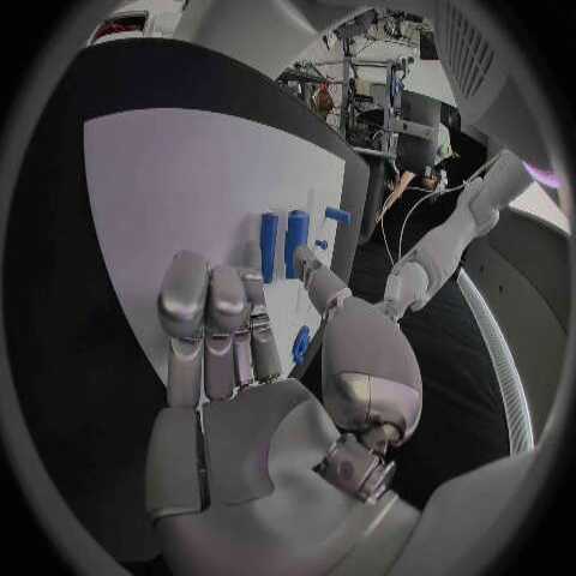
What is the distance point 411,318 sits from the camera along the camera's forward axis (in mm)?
1333

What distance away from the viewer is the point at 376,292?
171.3 cm

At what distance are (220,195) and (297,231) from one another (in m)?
0.08

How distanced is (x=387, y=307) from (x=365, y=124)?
1.28m

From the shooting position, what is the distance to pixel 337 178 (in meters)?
0.28

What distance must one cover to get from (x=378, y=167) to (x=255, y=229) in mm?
1407

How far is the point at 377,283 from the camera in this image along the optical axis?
1.82 metres

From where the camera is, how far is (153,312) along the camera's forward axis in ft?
0.29

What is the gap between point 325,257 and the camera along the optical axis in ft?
1.11

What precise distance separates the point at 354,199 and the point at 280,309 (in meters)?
0.39

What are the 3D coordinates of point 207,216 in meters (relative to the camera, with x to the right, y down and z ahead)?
(-0.056, -0.041, 0.105)

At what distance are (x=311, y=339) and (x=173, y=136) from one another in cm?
47.0

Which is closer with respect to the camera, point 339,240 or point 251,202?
point 251,202

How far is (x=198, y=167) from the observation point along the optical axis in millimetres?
87

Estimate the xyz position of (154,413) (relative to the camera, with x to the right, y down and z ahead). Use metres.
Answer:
(-0.121, 0.095, 0.104)

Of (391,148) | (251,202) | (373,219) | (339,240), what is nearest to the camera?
(251,202)

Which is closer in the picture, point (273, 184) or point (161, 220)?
point (161, 220)

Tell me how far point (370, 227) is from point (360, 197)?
3.340ft

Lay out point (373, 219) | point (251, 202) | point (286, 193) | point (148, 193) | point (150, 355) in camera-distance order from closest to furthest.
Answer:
point (148, 193) → point (150, 355) → point (251, 202) → point (286, 193) → point (373, 219)

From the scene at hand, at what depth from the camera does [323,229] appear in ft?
0.93

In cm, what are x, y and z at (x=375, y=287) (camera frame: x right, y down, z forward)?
(110.3, 0.3, 177.3)

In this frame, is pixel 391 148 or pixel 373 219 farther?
pixel 373 219

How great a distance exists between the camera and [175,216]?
0.09 metres
